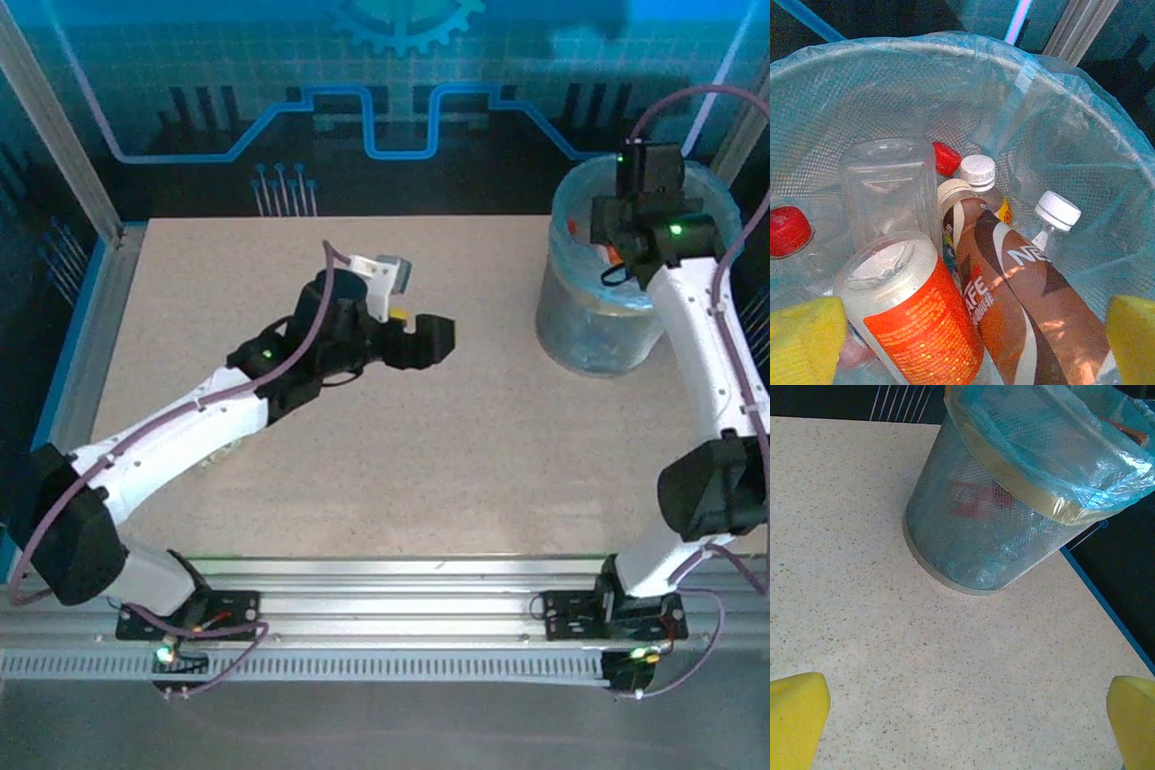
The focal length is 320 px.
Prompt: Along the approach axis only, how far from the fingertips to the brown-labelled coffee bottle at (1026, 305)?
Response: roughly 3.4 centimetres

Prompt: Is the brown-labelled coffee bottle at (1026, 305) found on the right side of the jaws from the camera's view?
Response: yes

